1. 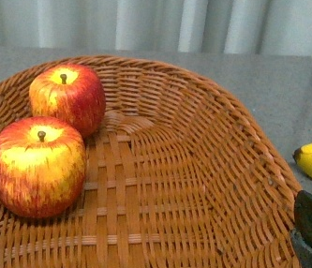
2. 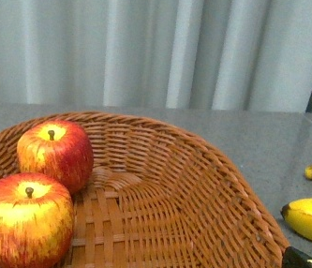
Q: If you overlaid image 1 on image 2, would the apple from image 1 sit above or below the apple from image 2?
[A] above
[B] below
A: A
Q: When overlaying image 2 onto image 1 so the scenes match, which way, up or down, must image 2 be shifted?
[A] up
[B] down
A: A
